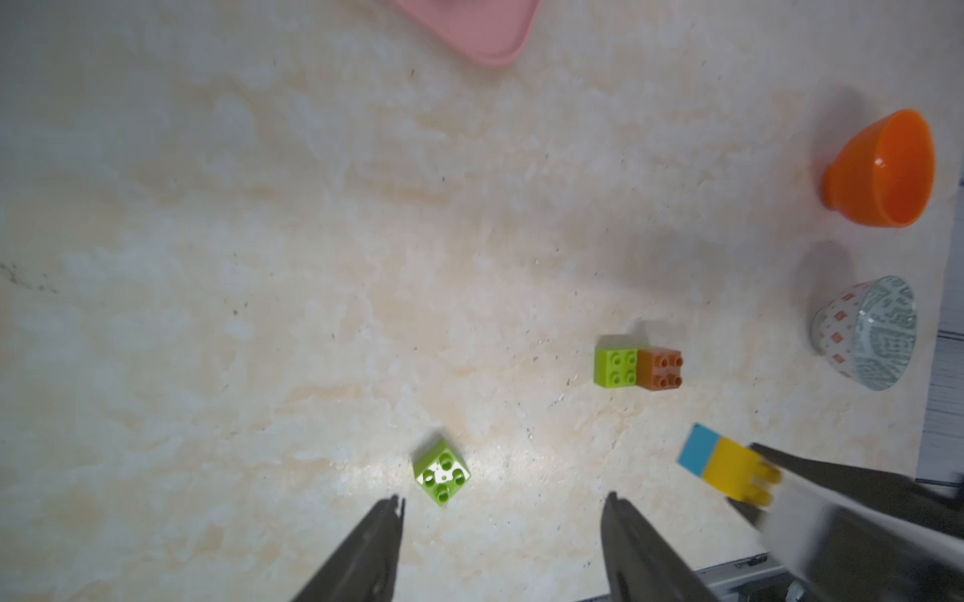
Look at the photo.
<question>Would you say the square lime-green brick at pixel column 443, row 473 is less than 30 cm from the gripper's fingertips?
Options: Yes | No</question>
<answer>Yes</answer>
